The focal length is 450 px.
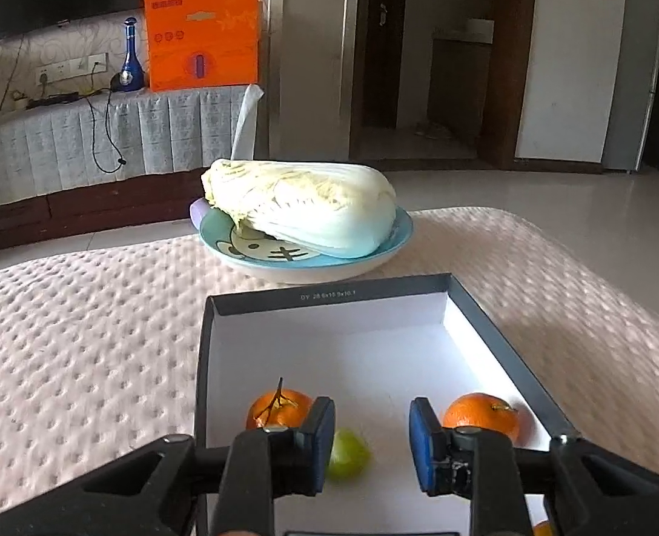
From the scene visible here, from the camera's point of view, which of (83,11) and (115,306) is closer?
(115,306)

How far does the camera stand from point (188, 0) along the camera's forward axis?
1.330 metres

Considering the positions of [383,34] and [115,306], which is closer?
[115,306]

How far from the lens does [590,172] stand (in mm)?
2762

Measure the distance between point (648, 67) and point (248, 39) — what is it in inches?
111.61

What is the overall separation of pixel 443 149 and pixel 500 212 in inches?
96.18

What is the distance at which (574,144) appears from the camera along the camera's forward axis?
8.505ft

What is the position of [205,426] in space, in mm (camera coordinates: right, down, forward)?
(-62, 76, 207)

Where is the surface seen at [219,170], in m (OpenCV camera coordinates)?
(-0.114, -0.102, 0.453)

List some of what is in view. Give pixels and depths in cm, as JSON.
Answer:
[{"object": "white floor", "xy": [586, 236], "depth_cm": 181.0}, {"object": "pink dimpled quilt", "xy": [41, 347], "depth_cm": 30.7}]

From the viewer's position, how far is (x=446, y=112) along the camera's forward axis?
10.609 ft

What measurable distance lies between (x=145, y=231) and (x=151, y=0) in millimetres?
861

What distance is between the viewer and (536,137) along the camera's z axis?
8.165 ft

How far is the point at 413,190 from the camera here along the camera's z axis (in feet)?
7.219

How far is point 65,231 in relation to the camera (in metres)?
1.587

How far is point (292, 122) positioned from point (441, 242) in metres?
1.739

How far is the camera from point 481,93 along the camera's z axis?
2758 mm
